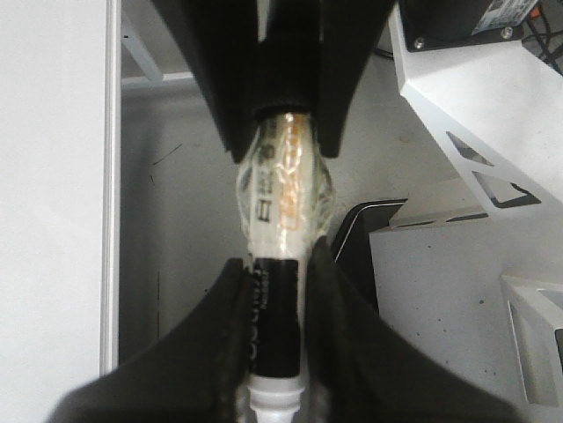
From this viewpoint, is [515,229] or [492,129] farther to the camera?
[515,229]

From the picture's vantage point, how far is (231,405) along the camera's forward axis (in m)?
0.069

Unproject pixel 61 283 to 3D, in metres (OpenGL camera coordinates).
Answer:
(-0.183, -0.076, -0.361)

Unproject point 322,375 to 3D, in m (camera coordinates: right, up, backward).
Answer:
(0.008, -0.037, -0.086)

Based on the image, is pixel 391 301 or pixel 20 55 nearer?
pixel 20 55

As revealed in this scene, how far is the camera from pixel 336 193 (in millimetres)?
1125

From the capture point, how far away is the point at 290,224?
11.4 cm

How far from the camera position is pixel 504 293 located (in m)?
0.495

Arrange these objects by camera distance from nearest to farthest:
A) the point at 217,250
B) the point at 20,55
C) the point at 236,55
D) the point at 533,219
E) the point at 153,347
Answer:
the point at 153,347
the point at 236,55
the point at 20,55
the point at 533,219
the point at 217,250

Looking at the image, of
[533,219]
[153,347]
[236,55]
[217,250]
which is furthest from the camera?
[217,250]

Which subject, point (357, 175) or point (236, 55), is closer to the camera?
point (236, 55)

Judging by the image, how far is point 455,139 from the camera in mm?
436

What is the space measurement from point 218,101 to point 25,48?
1.152ft

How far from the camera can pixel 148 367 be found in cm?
6.5

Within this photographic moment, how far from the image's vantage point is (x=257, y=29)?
0.121 metres

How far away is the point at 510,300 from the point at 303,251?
1.419 ft

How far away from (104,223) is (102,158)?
63 millimetres

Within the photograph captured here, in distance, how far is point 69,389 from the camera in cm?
35.0

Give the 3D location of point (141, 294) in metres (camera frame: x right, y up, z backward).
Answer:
(-0.348, -0.253, -1.070)

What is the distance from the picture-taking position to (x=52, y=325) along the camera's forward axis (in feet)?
1.143

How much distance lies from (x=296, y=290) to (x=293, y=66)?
0.060m

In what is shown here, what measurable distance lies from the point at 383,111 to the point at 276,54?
1114 mm

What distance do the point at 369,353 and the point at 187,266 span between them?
3.475 ft
